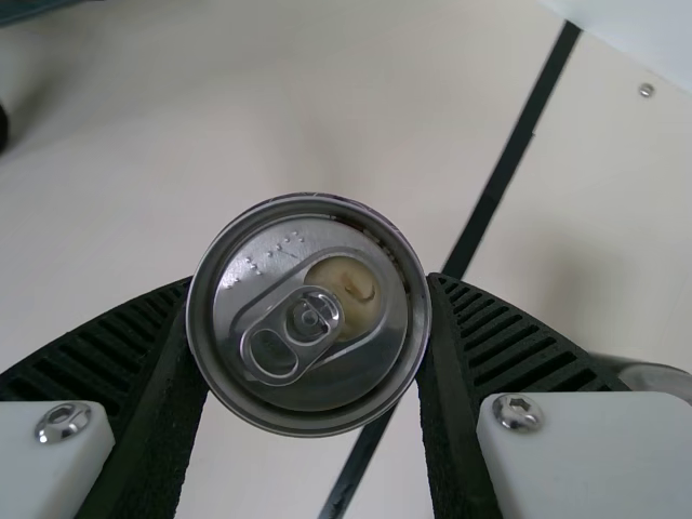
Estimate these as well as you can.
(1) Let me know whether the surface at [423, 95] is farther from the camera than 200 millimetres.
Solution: Yes
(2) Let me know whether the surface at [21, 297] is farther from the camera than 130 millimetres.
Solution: Yes
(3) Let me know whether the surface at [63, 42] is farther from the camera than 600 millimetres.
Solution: No
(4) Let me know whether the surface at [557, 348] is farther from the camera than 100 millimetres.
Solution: No
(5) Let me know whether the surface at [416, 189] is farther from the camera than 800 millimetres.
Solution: No
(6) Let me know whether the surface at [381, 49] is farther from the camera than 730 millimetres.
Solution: No
